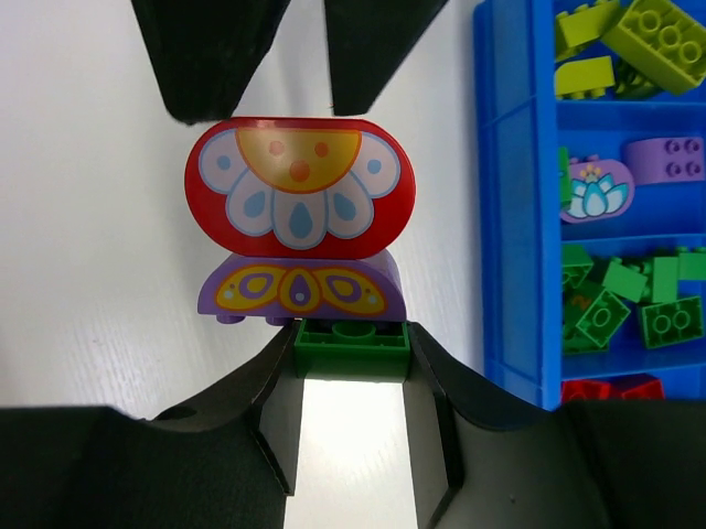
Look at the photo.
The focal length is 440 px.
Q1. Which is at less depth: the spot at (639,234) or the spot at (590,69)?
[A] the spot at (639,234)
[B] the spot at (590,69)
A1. B

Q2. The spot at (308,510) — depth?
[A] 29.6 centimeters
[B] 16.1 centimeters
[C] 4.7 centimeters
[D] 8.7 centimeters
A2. A

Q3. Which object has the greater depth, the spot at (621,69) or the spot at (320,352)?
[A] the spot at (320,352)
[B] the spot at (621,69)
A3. B

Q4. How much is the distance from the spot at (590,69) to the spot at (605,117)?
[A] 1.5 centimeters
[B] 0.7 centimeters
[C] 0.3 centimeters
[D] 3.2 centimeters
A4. D

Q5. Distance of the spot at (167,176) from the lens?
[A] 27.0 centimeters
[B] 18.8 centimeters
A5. A

